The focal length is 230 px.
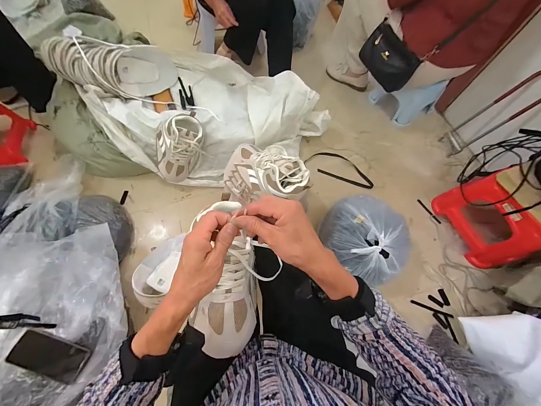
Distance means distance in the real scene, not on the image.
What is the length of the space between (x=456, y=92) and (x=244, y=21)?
1031mm

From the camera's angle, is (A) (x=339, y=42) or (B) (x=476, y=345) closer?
(B) (x=476, y=345)

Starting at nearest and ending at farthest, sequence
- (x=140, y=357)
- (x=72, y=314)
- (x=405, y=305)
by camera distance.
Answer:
(x=140, y=357) < (x=72, y=314) < (x=405, y=305)

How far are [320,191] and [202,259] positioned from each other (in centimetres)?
78.6

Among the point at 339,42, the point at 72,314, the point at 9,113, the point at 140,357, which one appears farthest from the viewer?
the point at 339,42

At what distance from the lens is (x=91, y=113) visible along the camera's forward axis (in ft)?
2.82

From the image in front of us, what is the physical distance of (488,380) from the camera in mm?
622

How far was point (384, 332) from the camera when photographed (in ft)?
0.88

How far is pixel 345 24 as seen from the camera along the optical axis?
1.08 metres

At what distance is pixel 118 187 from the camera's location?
948 millimetres

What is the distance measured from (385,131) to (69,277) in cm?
128.2

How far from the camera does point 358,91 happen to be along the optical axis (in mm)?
1239

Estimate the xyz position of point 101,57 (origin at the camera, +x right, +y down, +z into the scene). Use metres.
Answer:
(-0.588, -0.508, 0.799)

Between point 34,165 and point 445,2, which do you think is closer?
point 445,2

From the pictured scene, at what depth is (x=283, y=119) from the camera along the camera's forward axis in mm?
922

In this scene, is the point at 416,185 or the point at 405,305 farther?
the point at 416,185

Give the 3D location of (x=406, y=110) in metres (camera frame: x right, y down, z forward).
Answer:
(0.651, -0.444, 1.099)

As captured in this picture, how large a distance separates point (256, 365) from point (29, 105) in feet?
5.03

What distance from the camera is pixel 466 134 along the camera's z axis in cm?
108.0

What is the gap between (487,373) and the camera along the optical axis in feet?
2.07

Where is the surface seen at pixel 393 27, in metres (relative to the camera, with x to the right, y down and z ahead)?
(0.466, -0.665, 0.870)

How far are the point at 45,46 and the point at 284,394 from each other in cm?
128.4

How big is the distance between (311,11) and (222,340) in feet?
5.15
